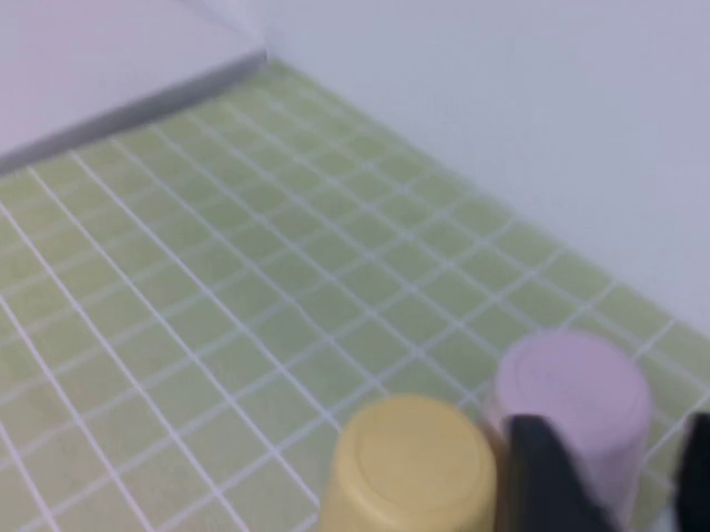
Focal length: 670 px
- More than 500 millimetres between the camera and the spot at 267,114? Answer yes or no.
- yes
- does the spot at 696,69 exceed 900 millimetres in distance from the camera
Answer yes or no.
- no
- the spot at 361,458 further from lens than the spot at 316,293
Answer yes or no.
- no
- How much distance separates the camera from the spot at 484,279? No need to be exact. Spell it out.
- five hundred thirty-four millimetres
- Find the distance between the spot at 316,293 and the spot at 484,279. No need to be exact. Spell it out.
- one hundred thirty-four millimetres
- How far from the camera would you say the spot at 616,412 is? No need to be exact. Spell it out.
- two hundred fifty millimetres
